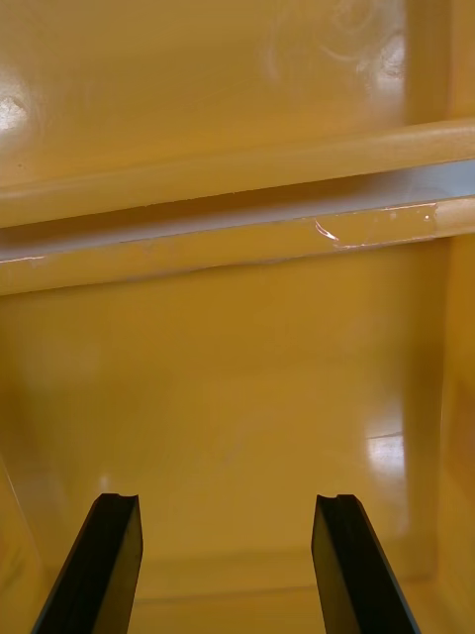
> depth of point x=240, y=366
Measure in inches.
9.6
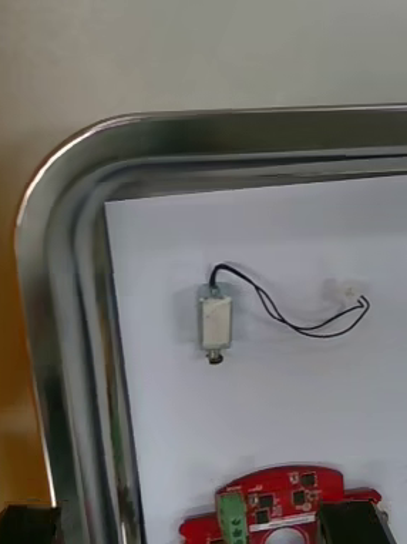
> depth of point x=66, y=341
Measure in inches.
6.8
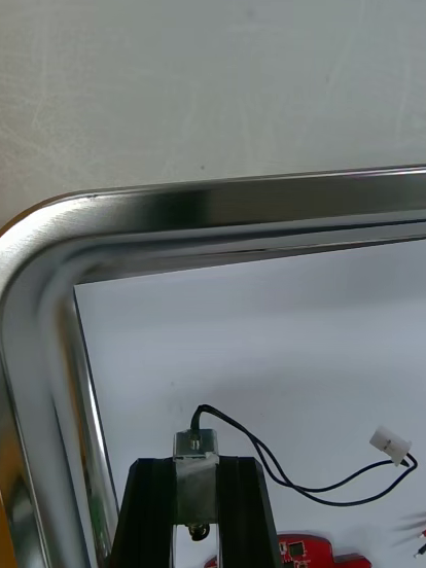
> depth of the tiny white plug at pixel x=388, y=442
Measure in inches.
6.5
